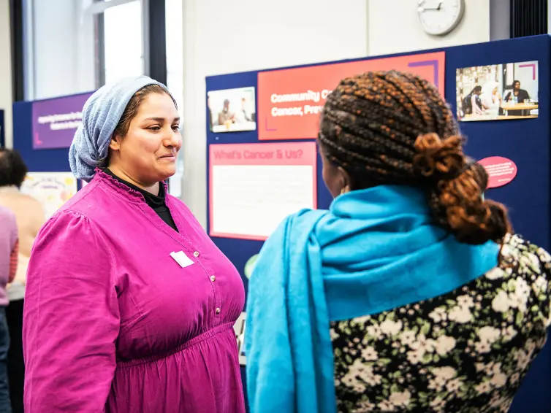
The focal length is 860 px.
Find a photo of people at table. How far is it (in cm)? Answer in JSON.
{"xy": [498, 92], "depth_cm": 303.2}
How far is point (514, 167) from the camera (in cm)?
303.1
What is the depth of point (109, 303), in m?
2.498
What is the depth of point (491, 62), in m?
3.060
